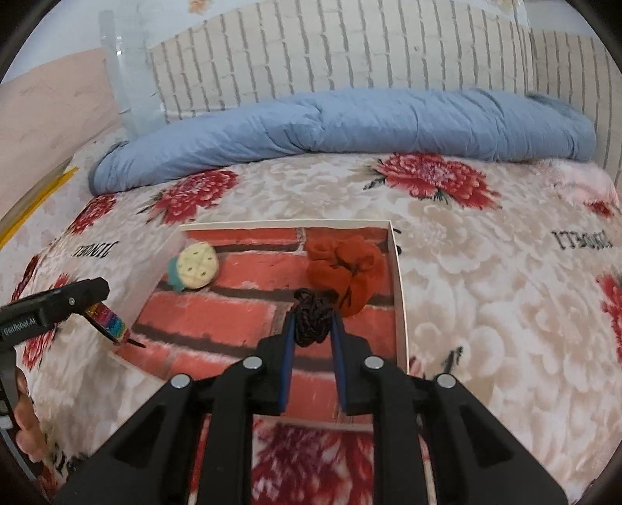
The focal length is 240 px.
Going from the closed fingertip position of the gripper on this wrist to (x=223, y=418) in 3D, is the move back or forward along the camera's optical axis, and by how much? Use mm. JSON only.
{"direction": "back", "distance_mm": 81}

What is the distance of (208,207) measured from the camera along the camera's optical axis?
46.4cm

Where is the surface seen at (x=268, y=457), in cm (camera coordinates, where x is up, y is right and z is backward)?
(-16.5, -3.5, -14.1)

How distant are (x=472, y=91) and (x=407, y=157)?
1.294 ft

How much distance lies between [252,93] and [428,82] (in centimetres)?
75.3

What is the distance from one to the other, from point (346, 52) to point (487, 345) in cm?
102.7

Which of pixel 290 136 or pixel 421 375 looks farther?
pixel 290 136

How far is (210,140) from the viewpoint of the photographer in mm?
589

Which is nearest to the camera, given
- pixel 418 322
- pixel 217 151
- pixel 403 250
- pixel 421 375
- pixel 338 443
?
pixel 338 443

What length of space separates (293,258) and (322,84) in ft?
2.80

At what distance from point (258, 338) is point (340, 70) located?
98.8 centimetres

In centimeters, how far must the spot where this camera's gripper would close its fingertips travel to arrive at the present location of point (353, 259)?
12.3

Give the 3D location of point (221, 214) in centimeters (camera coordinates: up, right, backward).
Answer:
(7.8, -17.3, -42.9)

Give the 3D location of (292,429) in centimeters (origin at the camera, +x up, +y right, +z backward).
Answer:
(-14.5, -1.6, -16.0)

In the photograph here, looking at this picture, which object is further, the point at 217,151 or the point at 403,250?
the point at 217,151

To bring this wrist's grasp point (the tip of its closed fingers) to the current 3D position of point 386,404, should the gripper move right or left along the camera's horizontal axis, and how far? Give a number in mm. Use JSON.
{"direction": "right", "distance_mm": 19}

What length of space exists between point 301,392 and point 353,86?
3.359 ft

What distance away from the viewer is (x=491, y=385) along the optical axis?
150 millimetres

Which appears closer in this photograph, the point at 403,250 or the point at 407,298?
the point at 407,298

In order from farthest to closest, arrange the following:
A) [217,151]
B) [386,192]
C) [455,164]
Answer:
[217,151], [455,164], [386,192]

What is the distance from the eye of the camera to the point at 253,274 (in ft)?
0.98

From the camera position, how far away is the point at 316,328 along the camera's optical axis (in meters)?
0.12

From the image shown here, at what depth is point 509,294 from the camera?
210 millimetres

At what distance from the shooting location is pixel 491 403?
138 mm

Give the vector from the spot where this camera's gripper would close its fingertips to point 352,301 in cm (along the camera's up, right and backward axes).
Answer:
(-0.9, 3.8, -10.0)

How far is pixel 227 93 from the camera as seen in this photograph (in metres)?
0.83

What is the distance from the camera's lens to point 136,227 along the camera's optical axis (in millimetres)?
462
